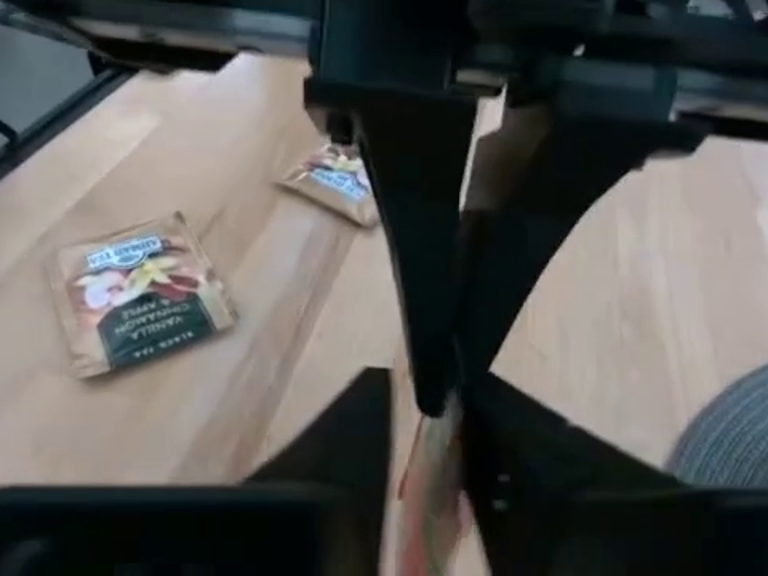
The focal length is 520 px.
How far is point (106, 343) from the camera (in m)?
0.210
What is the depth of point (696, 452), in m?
0.214
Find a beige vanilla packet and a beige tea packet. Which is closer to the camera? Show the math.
Beige vanilla packet: pixel (143, 303), depth: about 22.3 cm
Beige tea packet: pixel (328, 178), depth: about 29.2 cm
Comparison: 22.3 < 29.2
Closer to the camera: beige vanilla packet
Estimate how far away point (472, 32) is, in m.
0.100
